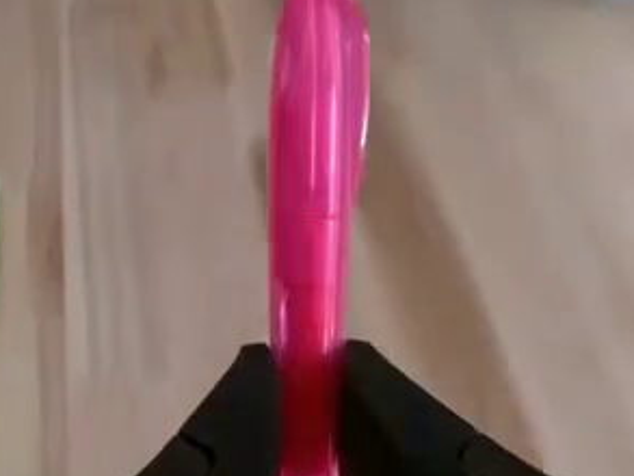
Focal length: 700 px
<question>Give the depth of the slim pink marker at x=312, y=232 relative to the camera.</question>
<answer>It's 93 mm away.</answer>
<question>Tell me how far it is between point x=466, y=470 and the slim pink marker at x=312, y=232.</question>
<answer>38 mm</answer>
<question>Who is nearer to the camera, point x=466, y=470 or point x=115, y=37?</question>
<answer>Point x=466, y=470, it seems.</answer>
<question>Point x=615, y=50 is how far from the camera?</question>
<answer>428 mm.</answer>
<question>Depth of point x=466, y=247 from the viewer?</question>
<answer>I'd estimate 328 mm.</answer>
